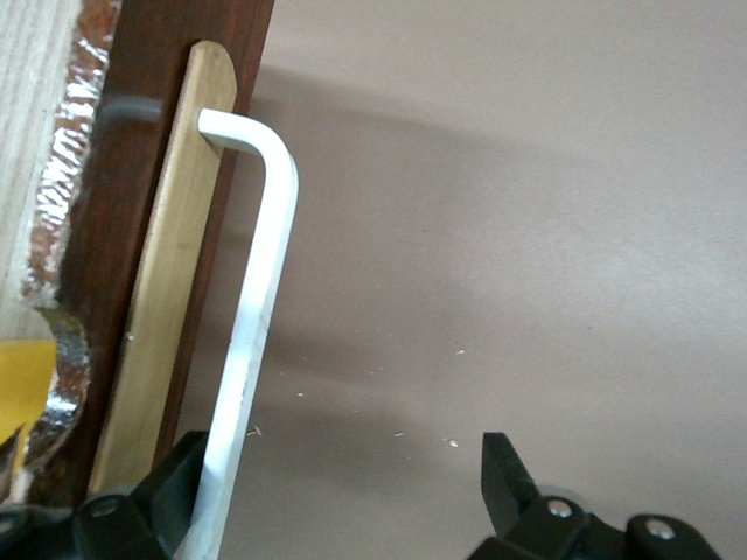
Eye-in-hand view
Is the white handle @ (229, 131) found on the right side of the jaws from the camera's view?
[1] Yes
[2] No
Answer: 2
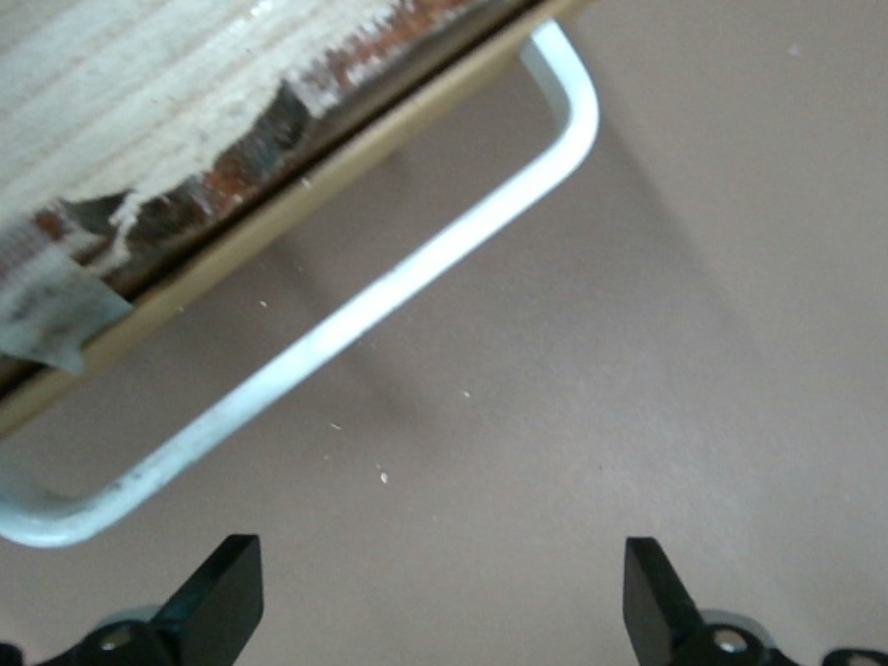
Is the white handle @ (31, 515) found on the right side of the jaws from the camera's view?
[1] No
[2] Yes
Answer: 1
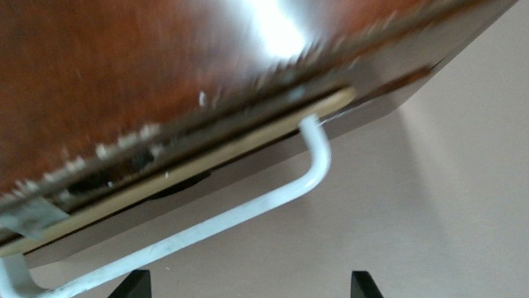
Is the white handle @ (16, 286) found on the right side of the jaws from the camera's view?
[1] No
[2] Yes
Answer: 1
